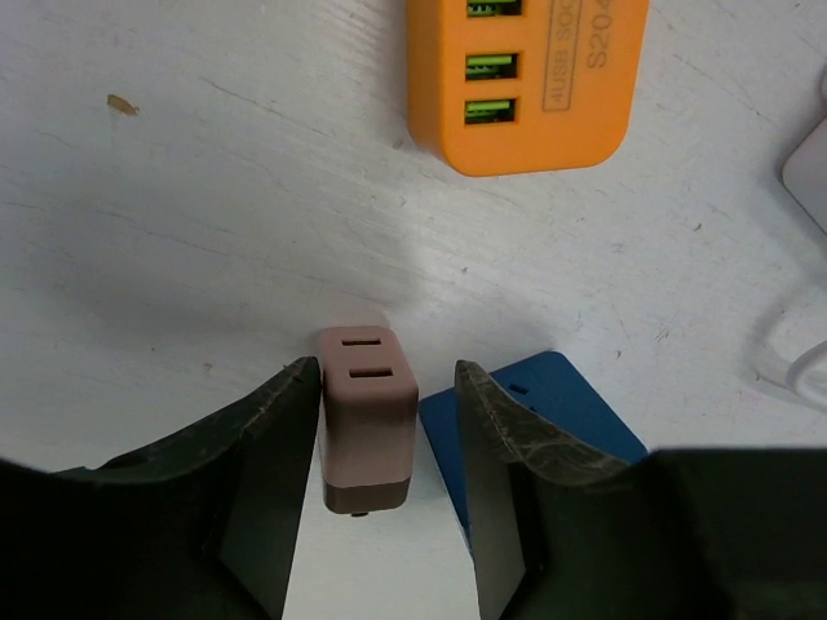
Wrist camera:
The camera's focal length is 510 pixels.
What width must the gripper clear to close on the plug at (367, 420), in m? 0.026 meters.
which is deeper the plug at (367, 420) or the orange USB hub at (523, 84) The plug.
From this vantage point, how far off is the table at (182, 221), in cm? 14.2 centimeters.
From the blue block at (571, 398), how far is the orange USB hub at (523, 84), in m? 0.102 meters.
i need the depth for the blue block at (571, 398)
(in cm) 17.0 centimeters.
